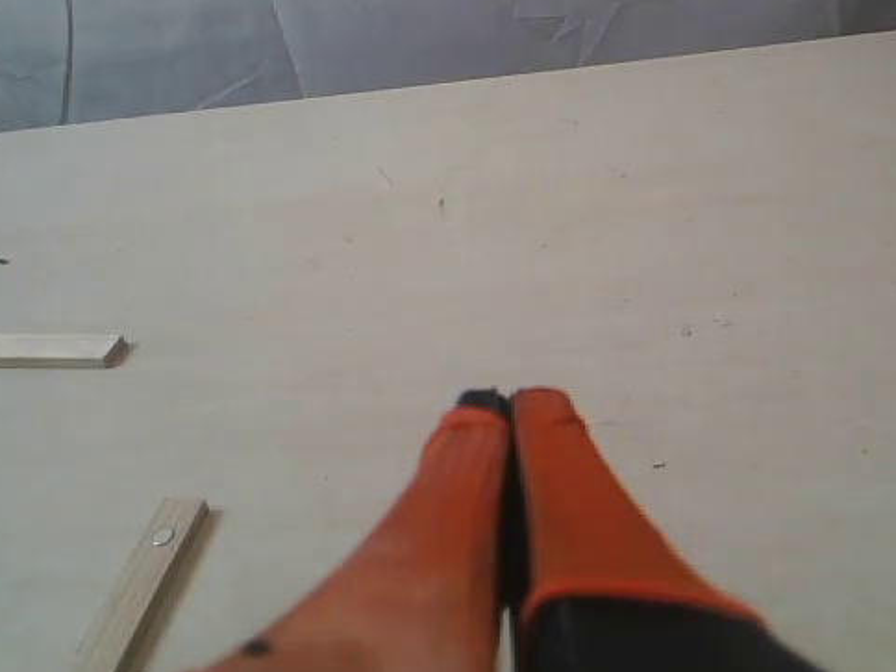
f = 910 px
> What translation, sideways and vertical only, points the jaws at the holed stick at x=141, y=593 (centimetres)? A rough figure will do. Use signs: + is right and up.
(-14, -18)
> tcp to the holed stick at x=141, y=593 along the approach axis, how far
[centimetres] A rough figure will do.
17
